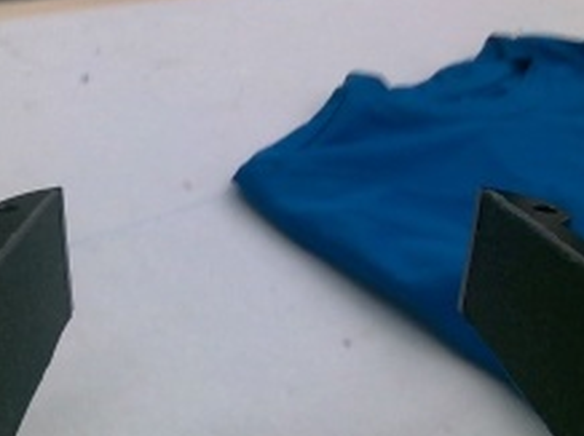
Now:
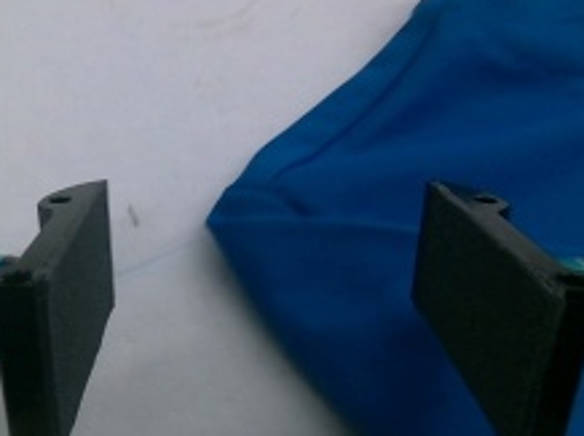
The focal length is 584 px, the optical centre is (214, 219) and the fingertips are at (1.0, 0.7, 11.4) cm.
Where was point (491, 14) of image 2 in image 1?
[379, 92]
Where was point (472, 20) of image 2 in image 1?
[367, 93]
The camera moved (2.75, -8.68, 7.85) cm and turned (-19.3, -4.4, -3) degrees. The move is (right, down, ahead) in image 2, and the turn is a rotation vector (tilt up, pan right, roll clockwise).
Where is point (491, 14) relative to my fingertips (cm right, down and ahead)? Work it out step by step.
Same point in image 1: (379, 92)
Lens distortion: small
Corrected for the turn = (379, 92) rotated by (19.3, 4.4, 3) degrees = (471, -135)
Parallax in y = -135 − 14 = -149 px
Pixels from centre = -135 − 219 = -354 px
Depth = (focal length × move down − pixels from centre × move ahead) / parallax = (584 × (-8.68) − (-354) × 7.85) / (-149) = (-5069.12 − (-2778.9)) / (-149) = -2290.22 / (-149) = 15.4 cm
Right of the camera = (x − centre x) × depth / focal length = (491 − 214) × 15.4 / 584 = 7.3 cm
Down from the camera = (y − centre y) × depth / focal length = (14 − 219) × 15.4 / 584 = -5.4 cm
Offset = (right, down, depth) − fingertips = (7.3, -5.4, 15.4) − (1.0, 0.7, 11.4) = (6.3, -6.1, 4.0) cm
Would the fingertips close on that exact spot? no
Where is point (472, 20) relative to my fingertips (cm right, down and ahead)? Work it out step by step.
Same point in image 1: (367, 93)
Lens distortion: small
Corrected for the turn = (367, 93) rotated by (19.3, 4.4, 3) degrees = (456, -134)
Parallax in y = -134 − 20 = -154 px
Pixels from centre = -134 − 219 = -353 px
Depth = (focal length × move down − pixels from centre × move ahead) / parallax = (584 × (-8.68) − (-353) × 7.85) / (-154) = (-5069.12 − (-2771.05)) / (-154) = -2298.07 / (-154) = 14.9 cm
Right of the camera = (x − centre x) × depth / focal length = (472 − 214) × 14.9 / 584 = 6.6 cm
Down from the camera = (y − centre y) × depth / focal length = (20 − 219) × 14.9 / 584 = -5.1 cm
Offset = (right, down, depth) − fingertips = (6.6, -5.1, 14.9) − (1.0, 0.7, 11.4) = (5.6, -5.8, 3.5) cm
Would the fingertips close on that exact spot? no
